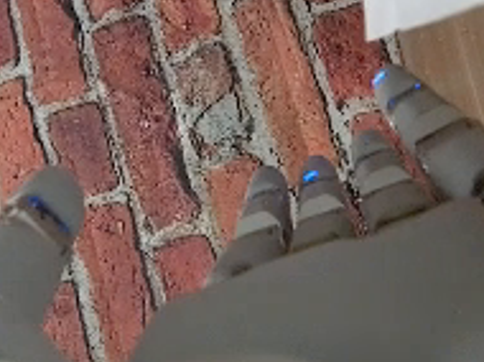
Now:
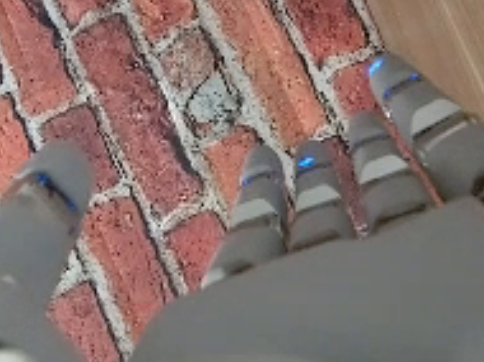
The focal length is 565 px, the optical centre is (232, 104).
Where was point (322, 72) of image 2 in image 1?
[341, 113]
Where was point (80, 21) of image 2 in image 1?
[102, 17]
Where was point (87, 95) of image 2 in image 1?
[98, 94]
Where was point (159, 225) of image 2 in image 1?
[150, 239]
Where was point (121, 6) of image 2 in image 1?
[145, 8]
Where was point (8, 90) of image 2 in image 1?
[23, 74]
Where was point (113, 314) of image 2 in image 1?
[90, 321]
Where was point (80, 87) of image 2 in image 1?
[92, 84]
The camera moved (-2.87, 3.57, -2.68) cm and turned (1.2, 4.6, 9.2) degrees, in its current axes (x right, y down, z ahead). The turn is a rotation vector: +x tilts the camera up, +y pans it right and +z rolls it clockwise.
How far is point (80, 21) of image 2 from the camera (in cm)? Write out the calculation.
In image 1: (102, 17)
Lens distortion: small, but non-square pixels can throw off triangulation
Depth ≈ 58.8 cm
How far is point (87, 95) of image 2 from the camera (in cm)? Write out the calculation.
In image 1: (98, 94)
Lens distortion: small
Without the rotation = (98, 94) rotated by (-1.2, -4.6, -9.2) degrees = (50, 131)
Parallax in x = 50 − 87 = -37 px
Pixels from centre = 50 − 232 = -182 px
Depth = (focal length × move right − pixels from centre × move ahead) / parallax = (565 × (-2.87) − (-182) × (-2.68)) / (-37) = (-1621.55 − 487.76) / (-37) = -2109.31 / (-37) = 57.0 cm
